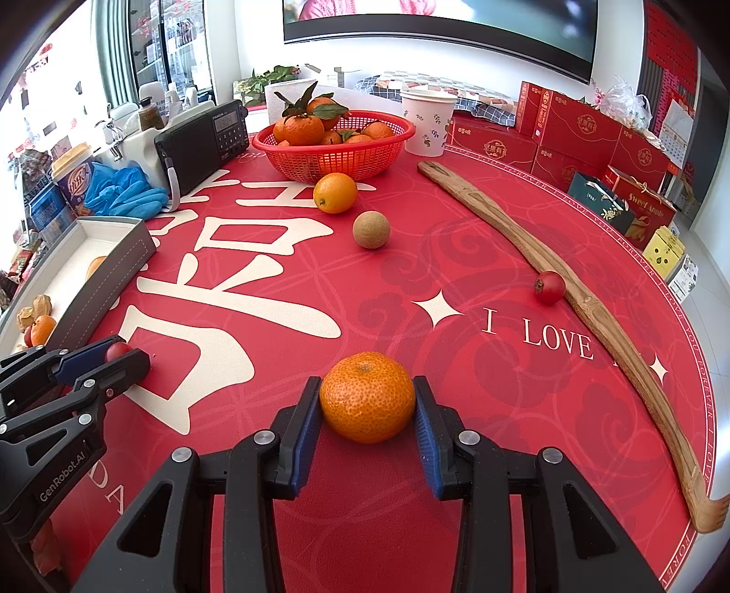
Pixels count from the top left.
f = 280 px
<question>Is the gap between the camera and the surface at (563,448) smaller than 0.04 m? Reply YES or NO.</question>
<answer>NO.</answer>
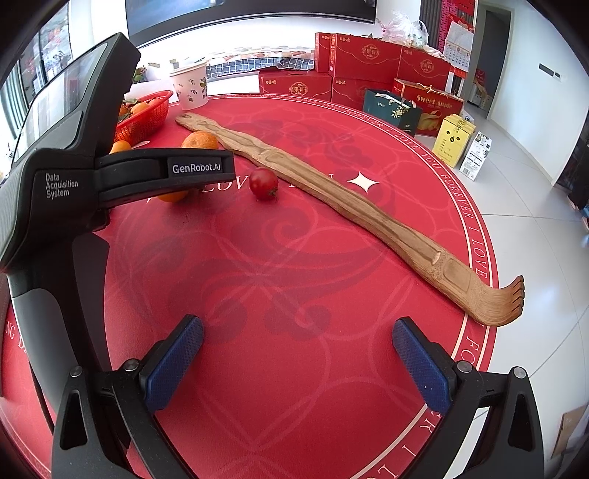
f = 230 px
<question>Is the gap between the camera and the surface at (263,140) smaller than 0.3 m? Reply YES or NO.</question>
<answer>YES.</answer>
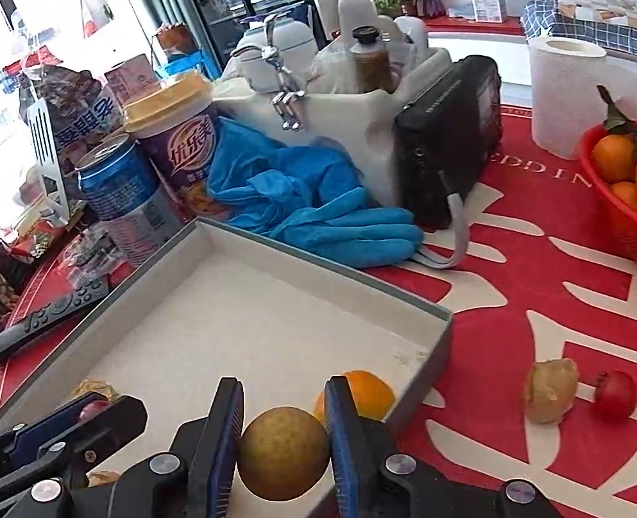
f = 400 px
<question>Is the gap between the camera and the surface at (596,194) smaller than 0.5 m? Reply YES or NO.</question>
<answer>YES.</answer>
